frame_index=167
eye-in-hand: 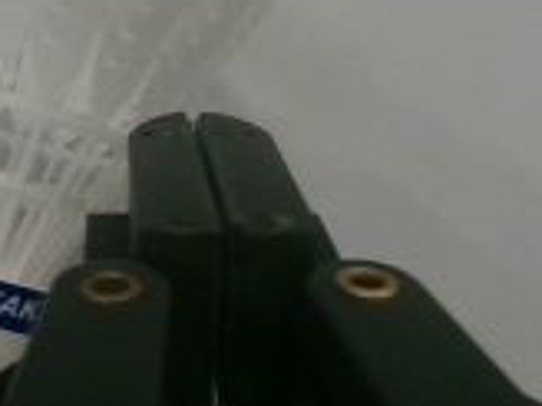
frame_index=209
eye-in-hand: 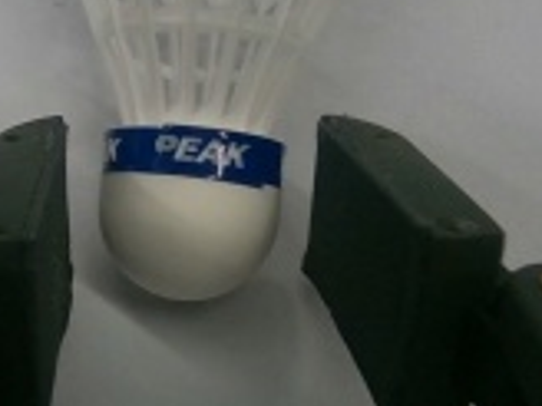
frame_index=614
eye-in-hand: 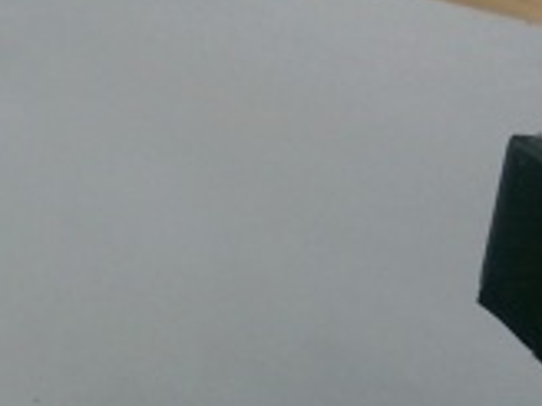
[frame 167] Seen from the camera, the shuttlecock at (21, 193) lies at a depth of 10.6 cm.
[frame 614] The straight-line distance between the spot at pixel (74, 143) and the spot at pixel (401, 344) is 13.9 cm.
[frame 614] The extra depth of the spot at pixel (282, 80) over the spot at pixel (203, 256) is 8.5 cm.
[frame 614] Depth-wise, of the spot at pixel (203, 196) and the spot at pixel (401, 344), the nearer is the spot at pixel (401, 344).
